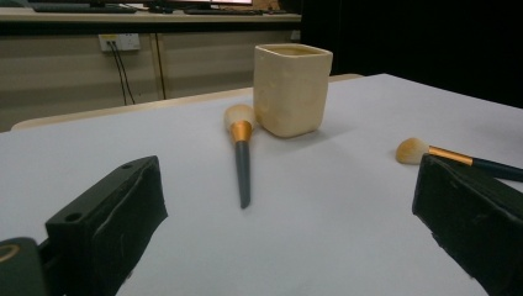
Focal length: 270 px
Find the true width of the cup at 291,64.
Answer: That'd be about 94 millimetres.
